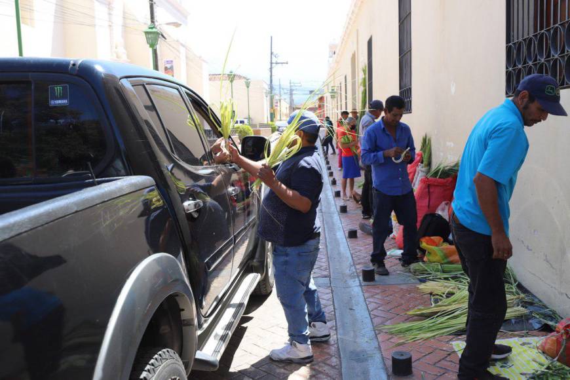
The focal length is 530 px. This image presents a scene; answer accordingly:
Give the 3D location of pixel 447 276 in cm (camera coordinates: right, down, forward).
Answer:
(167, 88, 546)

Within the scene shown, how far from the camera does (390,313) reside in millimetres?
4805

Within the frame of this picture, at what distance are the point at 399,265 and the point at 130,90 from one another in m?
4.36

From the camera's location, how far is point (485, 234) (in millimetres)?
3172

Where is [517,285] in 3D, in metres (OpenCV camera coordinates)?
(2.26, 0.93, 5.16)

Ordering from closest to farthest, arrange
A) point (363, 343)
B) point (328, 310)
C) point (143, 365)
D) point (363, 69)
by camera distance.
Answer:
point (143, 365) → point (363, 343) → point (328, 310) → point (363, 69)

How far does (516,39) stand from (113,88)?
13.4 ft

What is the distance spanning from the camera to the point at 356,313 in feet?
16.0

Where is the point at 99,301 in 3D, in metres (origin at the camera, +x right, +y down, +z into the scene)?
(-0.63, 0.38, 1.80)

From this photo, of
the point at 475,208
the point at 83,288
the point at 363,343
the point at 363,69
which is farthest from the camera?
the point at 363,69

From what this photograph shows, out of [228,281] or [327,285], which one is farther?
[327,285]

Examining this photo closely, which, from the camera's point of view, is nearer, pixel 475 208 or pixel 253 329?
pixel 475 208

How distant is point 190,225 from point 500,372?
7.60ft

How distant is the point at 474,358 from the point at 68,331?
2.57 meters

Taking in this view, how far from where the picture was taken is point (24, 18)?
24.6 meters

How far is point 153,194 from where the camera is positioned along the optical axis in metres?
2.47

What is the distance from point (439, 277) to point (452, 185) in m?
1.39

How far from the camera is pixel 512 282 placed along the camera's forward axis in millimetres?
5102

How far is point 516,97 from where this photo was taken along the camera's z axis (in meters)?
3.19

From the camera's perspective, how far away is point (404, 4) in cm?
1126

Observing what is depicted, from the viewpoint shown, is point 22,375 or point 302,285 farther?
point 302,285

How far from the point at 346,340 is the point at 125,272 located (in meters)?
2.72

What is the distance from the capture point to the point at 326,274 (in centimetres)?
622
